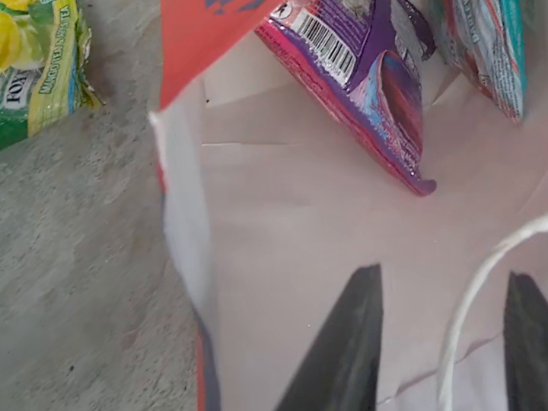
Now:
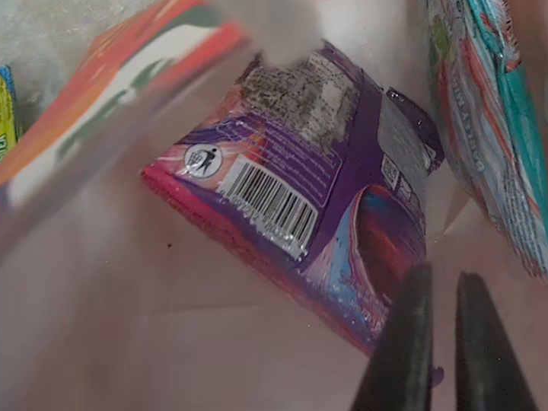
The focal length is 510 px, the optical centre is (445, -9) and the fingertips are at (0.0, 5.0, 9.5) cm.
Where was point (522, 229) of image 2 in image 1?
[504, 82]
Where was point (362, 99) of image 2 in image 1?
out of view
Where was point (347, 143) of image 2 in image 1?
[372, 17]
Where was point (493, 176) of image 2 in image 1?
[485, 45]
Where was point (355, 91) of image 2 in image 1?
out of view
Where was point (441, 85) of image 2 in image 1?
out of view
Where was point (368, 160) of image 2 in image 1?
[386, 33]
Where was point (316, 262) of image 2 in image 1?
[355, 90]
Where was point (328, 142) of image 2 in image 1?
[360, 13]
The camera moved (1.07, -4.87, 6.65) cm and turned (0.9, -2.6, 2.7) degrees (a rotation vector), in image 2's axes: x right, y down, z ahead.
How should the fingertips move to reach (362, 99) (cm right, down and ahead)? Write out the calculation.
Same point in image 1: out of view, so can't triangulate
Depth: about 25.8 cm
Right of the camera: about -4.2 cm
Down from the camera: about 5.1 cm
From the fingertips = (right, down, depth) - fingertips = (-4.2, 5.1, 25.8) - (0.0, 5.0, 9.5) = (-4.2, 0.1, 16.3) cm
Would closing now pinch that exact spot? no
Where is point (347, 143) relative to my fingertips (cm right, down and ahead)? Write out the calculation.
Same point in image 1: (372, 17)
Lens distortion: small
Without the rotation = (372, 17) rotated by (-0.9, 2.6, -2.7) degrees = (397, 28)
Disparity in y = 28 - 143 = -115 px
Pixels from centre = 28 - (-9) = 37 px
Depth = (focal length * move down - pixels from centre * move ahead) / disparity = (510 * (-4.87) - 37 * 6.65) / (-115) = (-2483.7 - 246.05) / (-115) = -2729.75 / (-115) = 23.7 cm
Right of the camera: about -4.5 cm
Down from the camera: about 6.6 cm
From the fingertips = (right, down, depth) - fingertips = (-4.5, 6.6, 23.7) - (0.0, 5.0, 9.5) = (-4.5, 1.6, 14.2) cm
Would closing now pinch that exact spot? no
